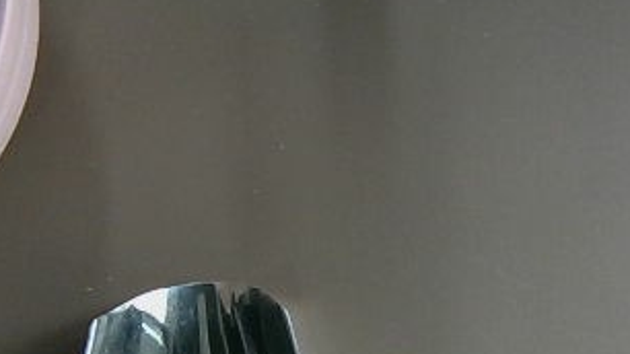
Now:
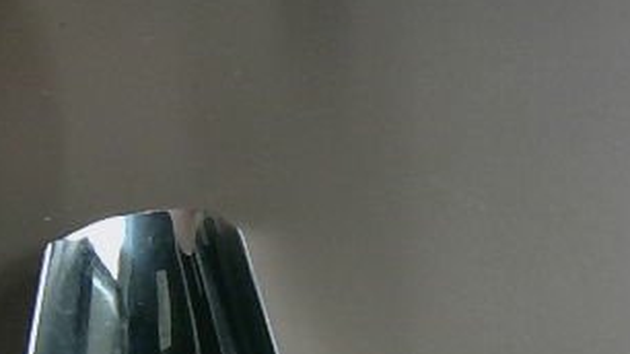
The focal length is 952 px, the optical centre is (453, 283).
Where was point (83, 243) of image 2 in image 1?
[127, 317]
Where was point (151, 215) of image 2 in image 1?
[194, 287]
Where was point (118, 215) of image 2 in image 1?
[162, 287]
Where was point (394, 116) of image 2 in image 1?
[437, 193]
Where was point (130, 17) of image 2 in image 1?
[178, 90]
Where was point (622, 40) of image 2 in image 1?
out of view
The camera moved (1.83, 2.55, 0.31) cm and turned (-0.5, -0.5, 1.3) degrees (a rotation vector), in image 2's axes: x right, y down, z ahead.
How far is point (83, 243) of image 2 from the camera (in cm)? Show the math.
Match in image 1: (127, 317)
Lens distortion: small
Corrected for the turn = (127, 317) rotated by (0.5, 0.5, -1.3) degrees = (137, 316)
Shift in y = 316 - 243 = 73 px
Pixels from centre = 316 - 283 = 33 px
Depth = (focal length * move down - pixels from centre * move ahead) / shift = (952 * 2.55 - 33 * 0.31) / 73 = (2427.6 - 10.23) / 73 = 2417.37 / 73 = 33.1 cm
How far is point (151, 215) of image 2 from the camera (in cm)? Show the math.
Match in image 1: (194, 287)
Lens distortion: small
Corrected for the turn = (194, 287) rotated by (0.5, 0.5, -1.3) degrees = (203, 284)
Shift in y = 284 - 215 = 69 px
Pixels from centre = 284 - 283 = 1 px
Depth = (focal length * move down - pixels from centre * move ahead) / shift = (952 * 2.55 - 1 * 0.31) / 69 = (2427.6 - 0.31) / 69 = 2427.29 / 69 = 35.2 cm
